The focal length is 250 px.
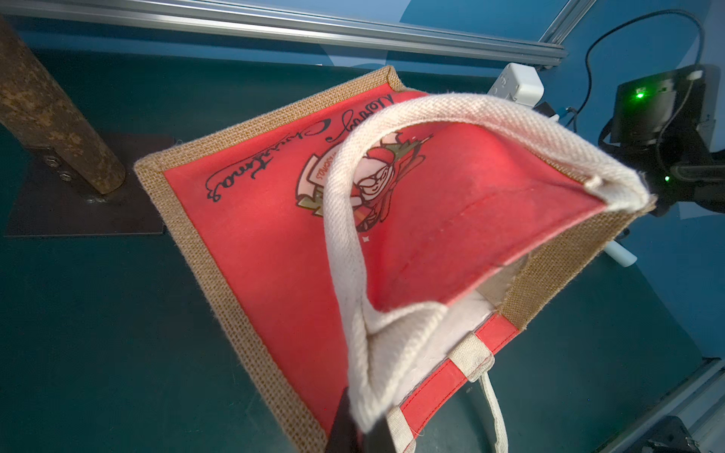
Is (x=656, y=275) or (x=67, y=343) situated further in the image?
(x=656, y=275)

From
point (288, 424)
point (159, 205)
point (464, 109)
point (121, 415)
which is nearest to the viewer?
point (288, 424)

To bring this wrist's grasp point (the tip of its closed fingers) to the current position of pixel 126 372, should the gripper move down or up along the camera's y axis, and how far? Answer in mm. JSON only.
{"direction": "down", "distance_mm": 72}

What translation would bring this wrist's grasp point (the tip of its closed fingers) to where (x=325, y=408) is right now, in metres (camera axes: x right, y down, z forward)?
(-0.014, 0.018, 0.014)

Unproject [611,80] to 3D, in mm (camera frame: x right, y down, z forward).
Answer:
(520, -303, 521)

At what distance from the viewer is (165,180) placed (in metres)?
0.172

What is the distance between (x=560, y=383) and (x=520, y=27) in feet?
2.115

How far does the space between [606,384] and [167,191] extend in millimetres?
606

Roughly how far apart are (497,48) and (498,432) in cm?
64.9

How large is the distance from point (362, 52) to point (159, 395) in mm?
573

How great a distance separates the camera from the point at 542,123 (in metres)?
0.096

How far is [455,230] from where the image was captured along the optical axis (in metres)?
0.086

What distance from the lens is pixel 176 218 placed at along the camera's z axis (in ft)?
0.523

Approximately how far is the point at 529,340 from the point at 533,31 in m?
0.613

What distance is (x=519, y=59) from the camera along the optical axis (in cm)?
56.5

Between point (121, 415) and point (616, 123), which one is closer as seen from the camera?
point (121, 415)

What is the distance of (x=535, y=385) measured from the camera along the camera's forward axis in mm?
355

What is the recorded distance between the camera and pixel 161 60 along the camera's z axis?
0.392 meters

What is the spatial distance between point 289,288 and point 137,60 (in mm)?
472

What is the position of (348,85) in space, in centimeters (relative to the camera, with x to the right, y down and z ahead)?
(-0.9, -12.1, 21.7)

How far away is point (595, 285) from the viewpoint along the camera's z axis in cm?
46.3

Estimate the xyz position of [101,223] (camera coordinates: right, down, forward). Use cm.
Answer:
(-28.9, -1.4, 28.5)

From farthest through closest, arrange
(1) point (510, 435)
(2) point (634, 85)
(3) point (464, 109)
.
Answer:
(1) point (510, 435), (2) point (634, 85), (3) point (464, 109)

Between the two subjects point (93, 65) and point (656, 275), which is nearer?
point (93, 65)

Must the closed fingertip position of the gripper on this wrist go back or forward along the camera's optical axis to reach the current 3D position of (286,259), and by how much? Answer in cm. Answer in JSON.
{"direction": "forward", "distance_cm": 5.1}

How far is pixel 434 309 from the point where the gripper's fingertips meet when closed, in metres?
0.041

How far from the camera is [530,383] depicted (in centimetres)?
35.4
